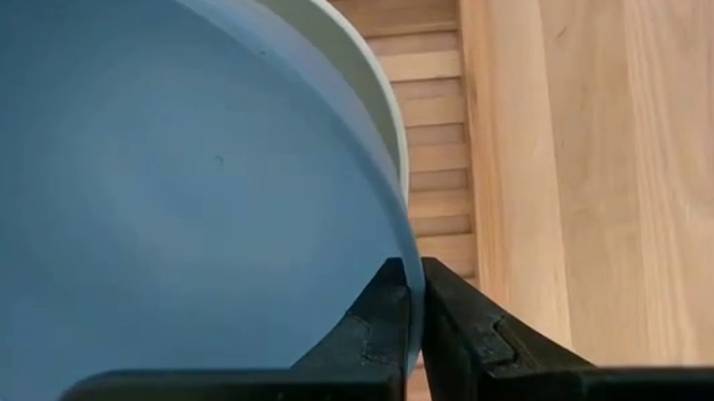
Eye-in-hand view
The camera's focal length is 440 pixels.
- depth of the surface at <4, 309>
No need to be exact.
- 6 inches.
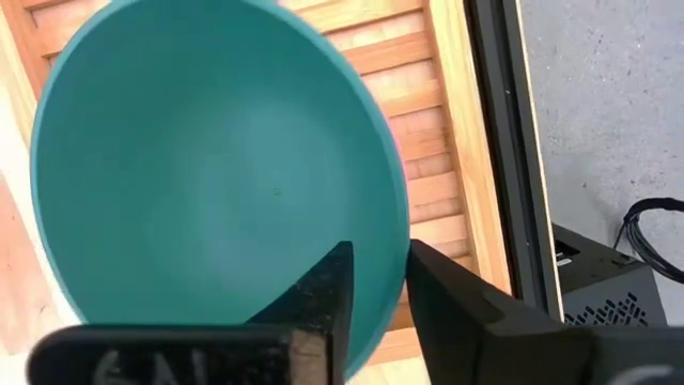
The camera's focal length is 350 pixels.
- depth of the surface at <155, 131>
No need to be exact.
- 6 inches.
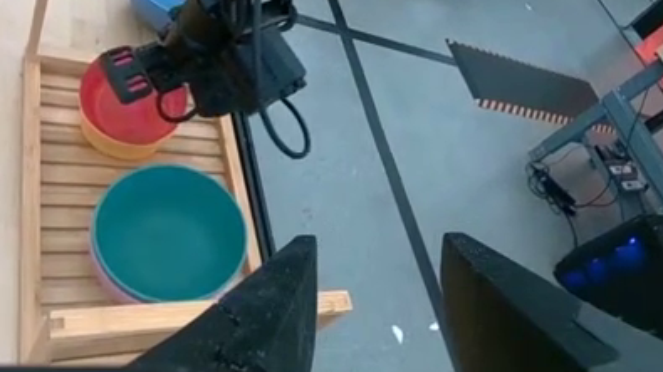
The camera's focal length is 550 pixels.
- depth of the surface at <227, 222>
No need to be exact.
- 23 inches.
